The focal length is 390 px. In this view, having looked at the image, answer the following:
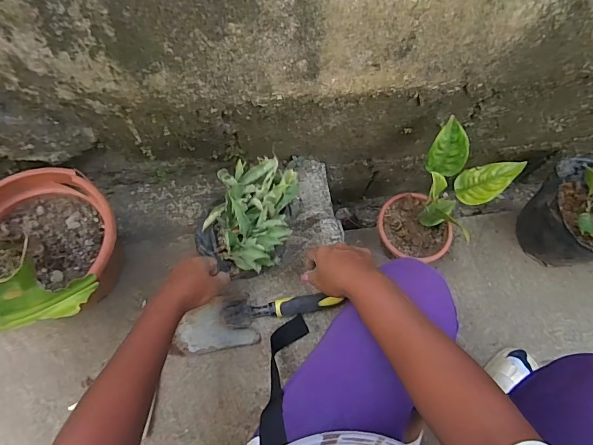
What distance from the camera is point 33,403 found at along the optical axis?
551 millimetres

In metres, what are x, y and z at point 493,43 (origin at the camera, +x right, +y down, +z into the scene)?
(0.255, -0.231, 0.494)

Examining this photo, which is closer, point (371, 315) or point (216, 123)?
point (371, 315)

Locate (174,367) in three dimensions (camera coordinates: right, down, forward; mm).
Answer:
(-178, 211, 570)

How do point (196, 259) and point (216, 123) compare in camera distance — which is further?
point (216, 123)

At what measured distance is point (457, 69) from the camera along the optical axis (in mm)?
531

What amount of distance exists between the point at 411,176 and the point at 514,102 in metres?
0.253

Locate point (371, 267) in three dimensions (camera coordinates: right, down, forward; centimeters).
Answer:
(8.9, 5.3, 45.7)

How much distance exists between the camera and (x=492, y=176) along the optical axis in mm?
609

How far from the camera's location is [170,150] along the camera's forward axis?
0.646m

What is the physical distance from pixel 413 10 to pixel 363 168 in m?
0.377

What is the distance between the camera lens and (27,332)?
581 mm

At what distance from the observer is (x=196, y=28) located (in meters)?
0.429

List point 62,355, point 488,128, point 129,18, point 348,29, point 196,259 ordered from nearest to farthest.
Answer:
point 129,18
point 348,29
point 196,259
point 62,355
point 488,128

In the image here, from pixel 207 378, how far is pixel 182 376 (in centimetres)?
3.5

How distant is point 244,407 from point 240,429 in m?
0.028

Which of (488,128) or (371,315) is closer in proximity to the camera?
(371,315)

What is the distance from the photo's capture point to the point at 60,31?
41.3 cm

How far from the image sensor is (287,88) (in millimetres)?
531

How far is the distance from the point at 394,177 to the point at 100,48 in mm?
610

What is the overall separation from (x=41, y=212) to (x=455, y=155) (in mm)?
632

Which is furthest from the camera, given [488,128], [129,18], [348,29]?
[488,128]

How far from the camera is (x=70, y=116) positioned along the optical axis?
21.56 inches
